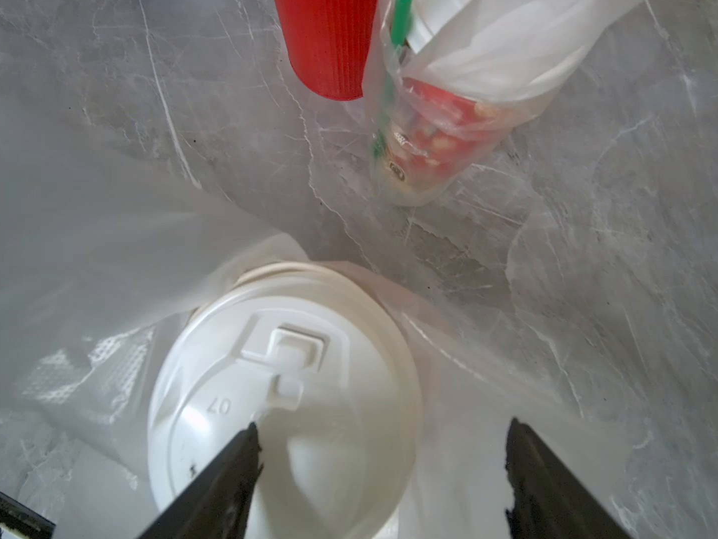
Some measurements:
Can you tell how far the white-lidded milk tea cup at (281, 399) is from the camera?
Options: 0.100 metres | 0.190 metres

0.100 metres

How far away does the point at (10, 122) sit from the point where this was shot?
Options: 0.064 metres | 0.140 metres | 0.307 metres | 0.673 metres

0.307 metres

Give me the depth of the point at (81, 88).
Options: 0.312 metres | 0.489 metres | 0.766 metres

0.312 metres

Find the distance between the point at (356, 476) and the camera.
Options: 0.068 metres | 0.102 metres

0.102 metres

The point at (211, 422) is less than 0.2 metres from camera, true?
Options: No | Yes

Yes

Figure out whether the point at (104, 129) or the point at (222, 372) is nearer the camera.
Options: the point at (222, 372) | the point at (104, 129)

the point at (222, 372)

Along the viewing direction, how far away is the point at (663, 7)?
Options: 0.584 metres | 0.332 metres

0.332 metres

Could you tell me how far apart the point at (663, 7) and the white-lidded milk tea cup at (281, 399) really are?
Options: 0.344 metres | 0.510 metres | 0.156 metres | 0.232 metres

0.510 metres

